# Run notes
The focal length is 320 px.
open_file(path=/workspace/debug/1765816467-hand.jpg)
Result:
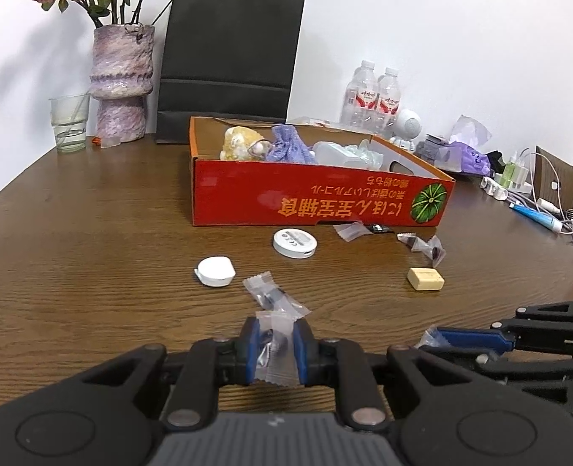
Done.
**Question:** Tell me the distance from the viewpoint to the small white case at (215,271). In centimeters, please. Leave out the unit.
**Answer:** 23.5

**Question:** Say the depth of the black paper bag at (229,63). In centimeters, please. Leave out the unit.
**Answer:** 53.3

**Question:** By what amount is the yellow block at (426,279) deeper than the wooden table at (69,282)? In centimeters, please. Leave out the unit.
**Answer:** 6.5

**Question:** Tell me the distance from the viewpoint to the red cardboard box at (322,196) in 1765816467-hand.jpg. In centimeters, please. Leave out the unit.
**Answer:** 33.1

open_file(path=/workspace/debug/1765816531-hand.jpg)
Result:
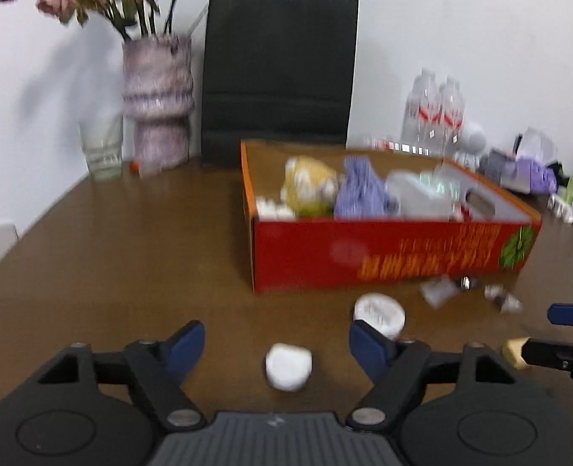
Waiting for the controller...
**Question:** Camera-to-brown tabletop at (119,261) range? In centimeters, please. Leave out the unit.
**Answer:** 28.1

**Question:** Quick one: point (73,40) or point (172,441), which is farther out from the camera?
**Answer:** point (73,40)

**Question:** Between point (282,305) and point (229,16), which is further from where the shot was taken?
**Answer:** point (229,16)

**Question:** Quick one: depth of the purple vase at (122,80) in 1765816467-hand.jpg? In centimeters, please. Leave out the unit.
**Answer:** 47.9

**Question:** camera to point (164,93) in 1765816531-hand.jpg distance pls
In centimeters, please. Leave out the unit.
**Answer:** 46.0

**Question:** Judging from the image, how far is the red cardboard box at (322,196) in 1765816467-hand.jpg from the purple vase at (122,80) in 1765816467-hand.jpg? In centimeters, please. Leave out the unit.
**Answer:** 44.7

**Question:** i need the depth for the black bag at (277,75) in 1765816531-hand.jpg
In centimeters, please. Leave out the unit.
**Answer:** 48.3

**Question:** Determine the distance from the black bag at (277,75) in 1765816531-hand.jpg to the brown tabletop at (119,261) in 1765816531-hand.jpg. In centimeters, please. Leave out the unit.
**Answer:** 38.5

